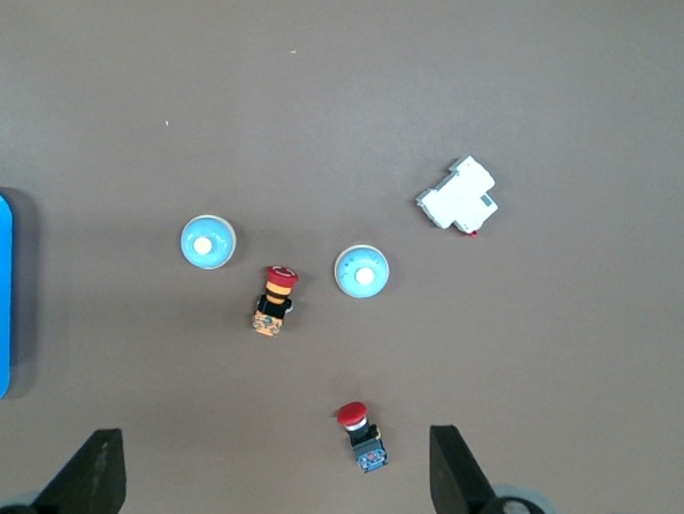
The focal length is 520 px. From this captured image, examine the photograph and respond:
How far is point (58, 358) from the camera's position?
625 millimetres

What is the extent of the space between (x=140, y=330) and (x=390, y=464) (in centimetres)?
35.7

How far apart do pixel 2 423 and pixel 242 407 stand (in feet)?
1.011

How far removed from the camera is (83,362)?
24.73 inches

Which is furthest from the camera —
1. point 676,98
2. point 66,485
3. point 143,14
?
point 676,98

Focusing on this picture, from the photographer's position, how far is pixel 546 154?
0.619m

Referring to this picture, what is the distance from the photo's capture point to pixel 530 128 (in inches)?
24.13

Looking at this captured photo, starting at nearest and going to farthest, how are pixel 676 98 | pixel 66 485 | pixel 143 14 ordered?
pixel 66 485, pixel 143 14, pixel 676 98

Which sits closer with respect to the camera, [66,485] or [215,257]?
[66,485]

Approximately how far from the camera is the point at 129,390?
63.7cm

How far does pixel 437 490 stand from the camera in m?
0.141

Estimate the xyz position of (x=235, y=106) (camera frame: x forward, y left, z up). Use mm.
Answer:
(591, 123, 173)

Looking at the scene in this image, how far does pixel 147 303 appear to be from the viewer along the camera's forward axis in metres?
0.621

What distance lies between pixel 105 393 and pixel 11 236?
0.222 metres

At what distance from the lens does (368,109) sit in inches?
23.62

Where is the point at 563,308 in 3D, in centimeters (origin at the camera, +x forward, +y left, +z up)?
(64.9, -26.9, -6.3)

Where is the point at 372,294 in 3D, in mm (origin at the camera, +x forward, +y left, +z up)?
(607, -35, -42)

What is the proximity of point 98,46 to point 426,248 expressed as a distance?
447 millimetres

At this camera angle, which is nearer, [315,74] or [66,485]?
[66,485]

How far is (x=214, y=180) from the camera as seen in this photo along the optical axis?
0.603 metres

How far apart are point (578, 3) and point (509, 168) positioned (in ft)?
0.648

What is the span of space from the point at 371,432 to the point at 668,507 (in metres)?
0.402

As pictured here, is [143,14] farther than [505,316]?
No
